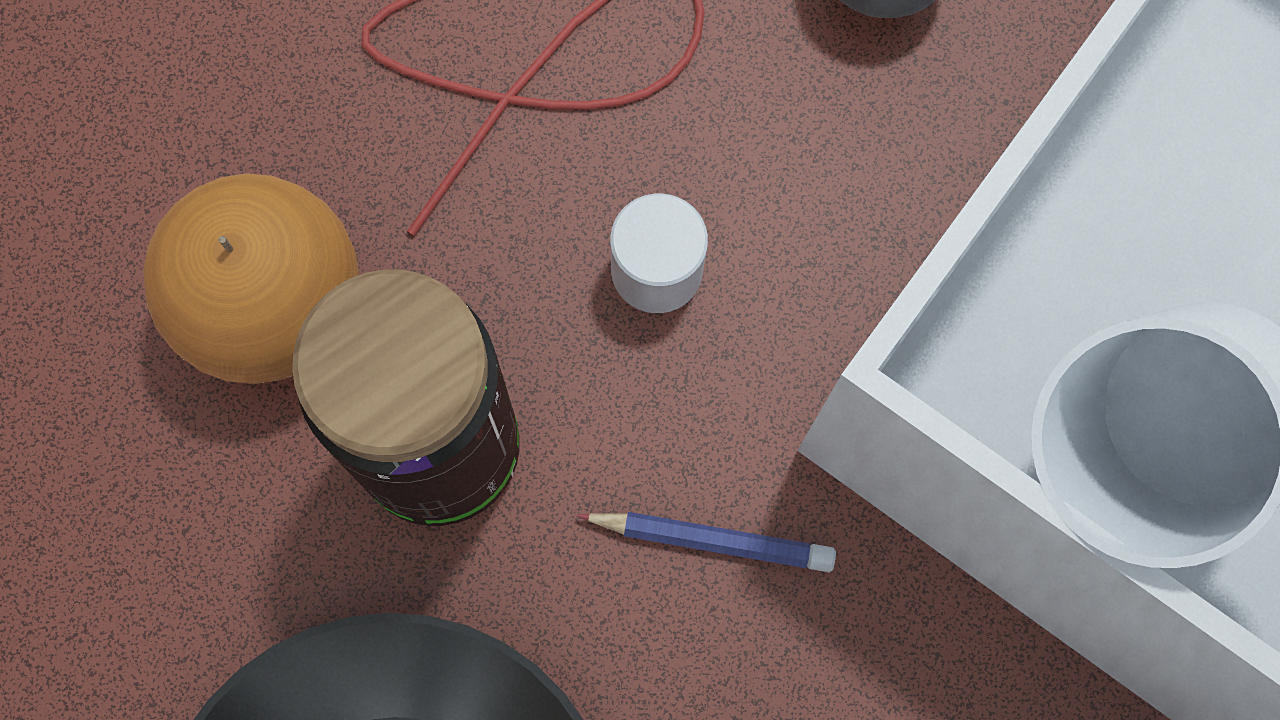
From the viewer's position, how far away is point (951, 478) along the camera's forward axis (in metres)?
0.484

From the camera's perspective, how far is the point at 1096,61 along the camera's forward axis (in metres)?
0.493

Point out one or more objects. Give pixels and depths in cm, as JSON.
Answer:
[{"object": "jar", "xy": [408, 396], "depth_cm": 45.0}]

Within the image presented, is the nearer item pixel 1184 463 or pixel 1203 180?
pixel 1184 463

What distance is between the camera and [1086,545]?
45.5 centimetres

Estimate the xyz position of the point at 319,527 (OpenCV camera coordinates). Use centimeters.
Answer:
(-11.8, 6.1, 57.4)

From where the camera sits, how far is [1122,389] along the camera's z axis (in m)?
0.535

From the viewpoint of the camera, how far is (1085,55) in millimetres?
493

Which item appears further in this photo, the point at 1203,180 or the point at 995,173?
the point at 1203,180

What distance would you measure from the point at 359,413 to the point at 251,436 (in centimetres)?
14.9

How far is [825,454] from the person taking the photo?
0.561 meters

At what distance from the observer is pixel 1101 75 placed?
619 mm

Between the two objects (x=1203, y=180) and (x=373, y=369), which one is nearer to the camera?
(x=373, y=369)

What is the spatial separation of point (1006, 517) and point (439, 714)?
0.693 ft

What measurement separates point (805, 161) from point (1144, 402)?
162 millimetres

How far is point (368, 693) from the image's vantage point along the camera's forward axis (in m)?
0.551

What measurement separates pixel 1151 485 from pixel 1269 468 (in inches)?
1.50

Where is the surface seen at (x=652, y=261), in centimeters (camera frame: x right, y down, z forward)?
(0.4, -3.5, 56.1)
